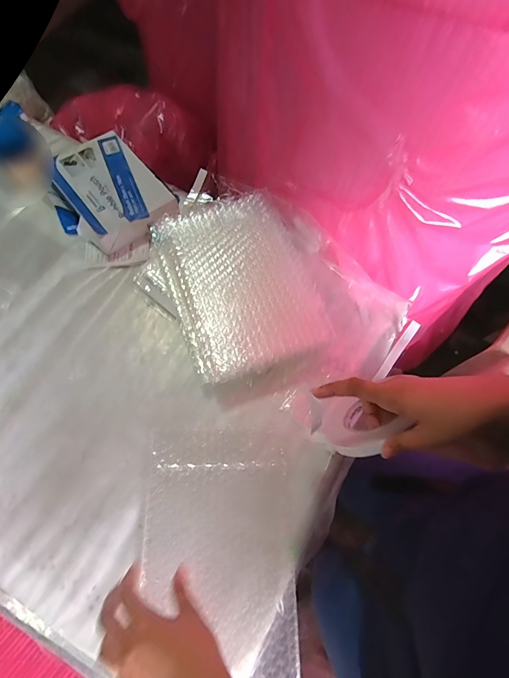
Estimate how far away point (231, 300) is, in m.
0.565
